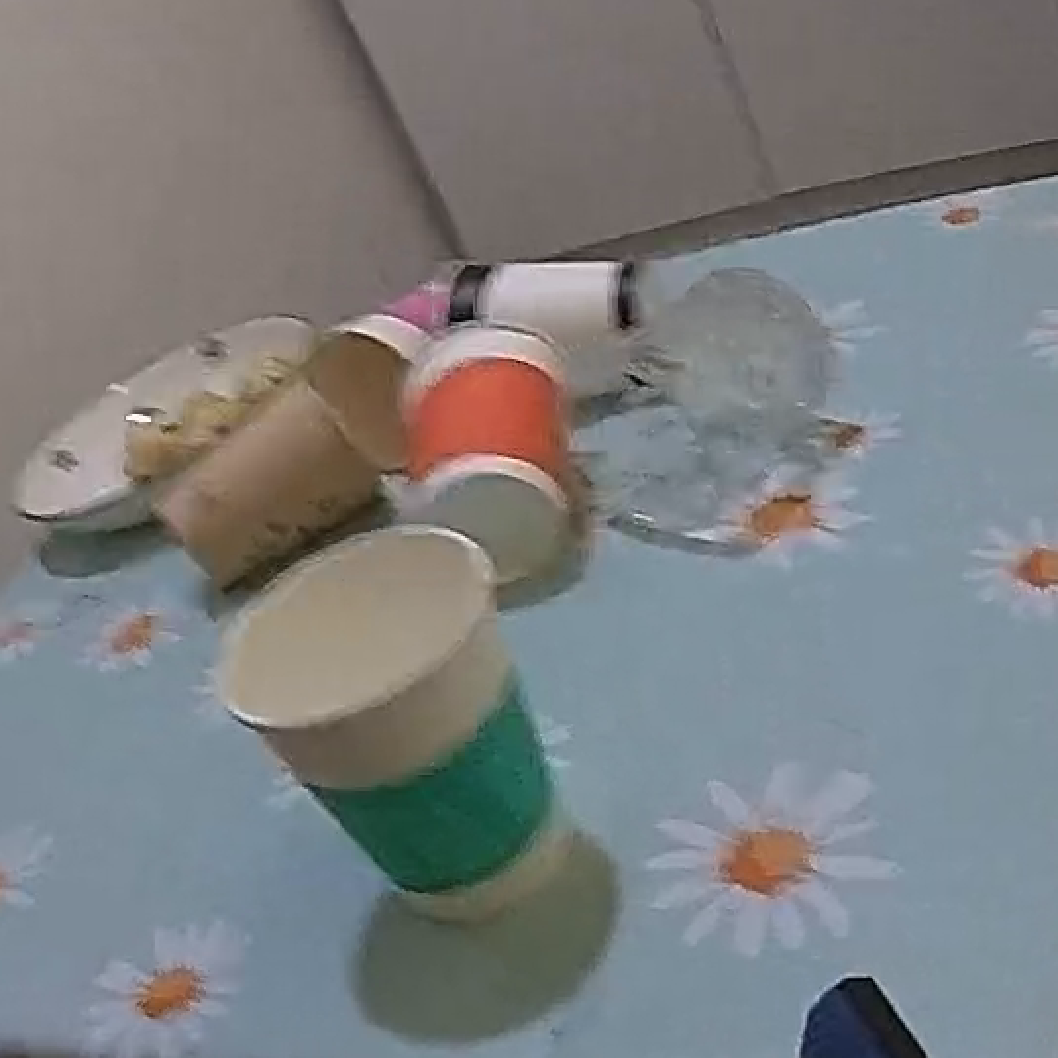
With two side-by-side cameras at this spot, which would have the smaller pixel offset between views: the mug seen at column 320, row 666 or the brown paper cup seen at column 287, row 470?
The brown paper cup.
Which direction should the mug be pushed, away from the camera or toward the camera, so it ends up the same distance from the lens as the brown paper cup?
Away from the camera.
